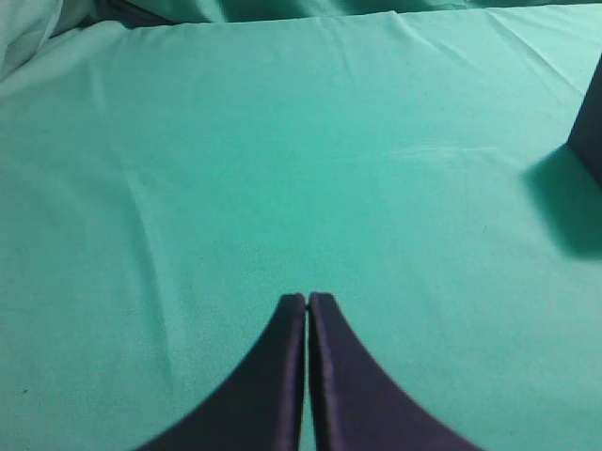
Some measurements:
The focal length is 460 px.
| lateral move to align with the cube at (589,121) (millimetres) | right 215 |
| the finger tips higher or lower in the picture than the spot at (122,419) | higher |
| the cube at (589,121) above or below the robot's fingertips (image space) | above |
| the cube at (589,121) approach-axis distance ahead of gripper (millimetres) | 256 |
